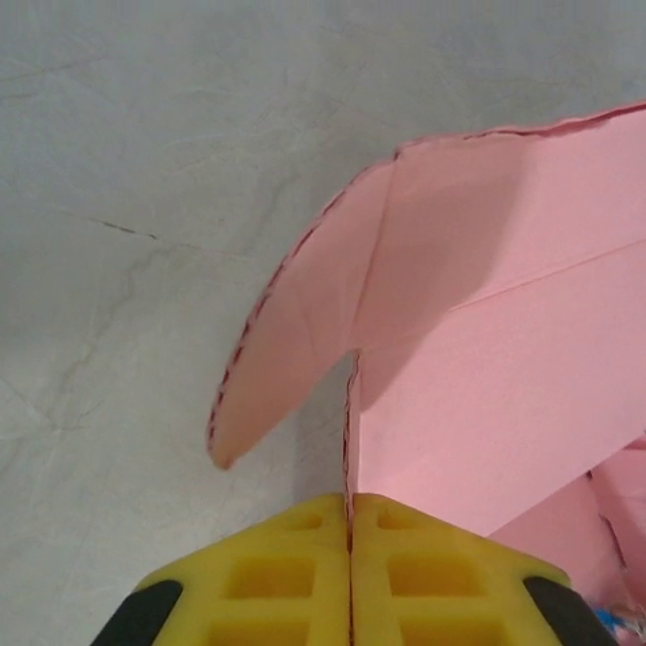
Input: In this picture, how far from the camera is the paper box at (545, 295)?
a. 11.6 cm
b. 20.0 cm
c. 6.7 cm
Output: a. 11.6 cm
Input: In the gripper frame, how far must I translate up or down so I'm aligned with the paper box at (545, 295)?
a. down: 2.7 cm
b. up: 2.7 cm
Output: b. up: 2.7 cm
Input: In the photo, does the paper box at (545, 295) appear to the left of the hand?
a. No
b. Yes
Output: a. No
